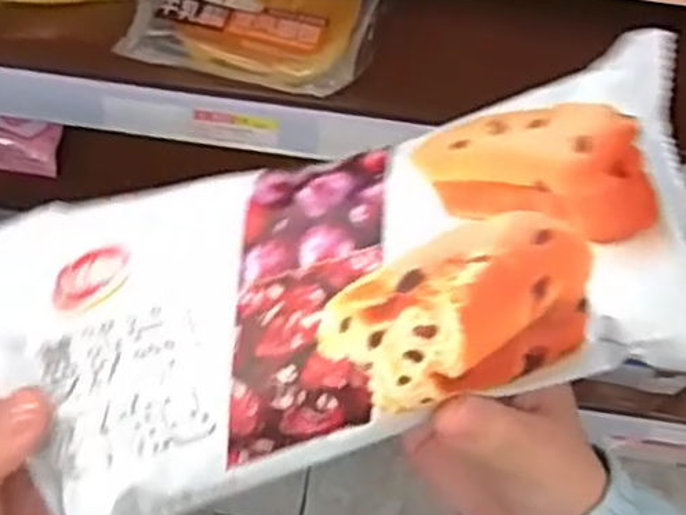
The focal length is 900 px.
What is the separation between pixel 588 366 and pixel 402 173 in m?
0.08

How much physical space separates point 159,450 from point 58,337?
0.140ft

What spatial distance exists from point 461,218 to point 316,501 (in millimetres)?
1161

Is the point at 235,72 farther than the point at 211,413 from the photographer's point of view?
Yes

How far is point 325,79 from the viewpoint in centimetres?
66.5

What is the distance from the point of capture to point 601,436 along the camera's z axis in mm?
1356

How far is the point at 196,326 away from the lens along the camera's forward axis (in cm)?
23.7

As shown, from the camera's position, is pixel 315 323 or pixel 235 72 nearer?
pixel 315 323

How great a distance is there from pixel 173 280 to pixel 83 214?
0.118ft

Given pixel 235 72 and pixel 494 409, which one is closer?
pixel 494 409

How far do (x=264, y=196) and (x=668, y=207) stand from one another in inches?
4.51

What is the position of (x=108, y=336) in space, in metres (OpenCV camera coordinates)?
(-0.063, 0.021, 0.242)

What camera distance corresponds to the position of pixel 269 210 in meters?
0.24

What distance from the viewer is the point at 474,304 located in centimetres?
23.6

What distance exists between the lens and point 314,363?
0.23 meters

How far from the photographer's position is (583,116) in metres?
0.25

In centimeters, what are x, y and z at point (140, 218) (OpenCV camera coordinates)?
(-5.6, -1.0, 24.9)

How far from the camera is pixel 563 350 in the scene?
0.791 feet

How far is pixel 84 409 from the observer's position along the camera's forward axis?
24.2cm

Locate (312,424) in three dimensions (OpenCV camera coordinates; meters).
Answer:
(-0.008, 0.045, 0.239)

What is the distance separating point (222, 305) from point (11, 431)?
6.8 centimetres
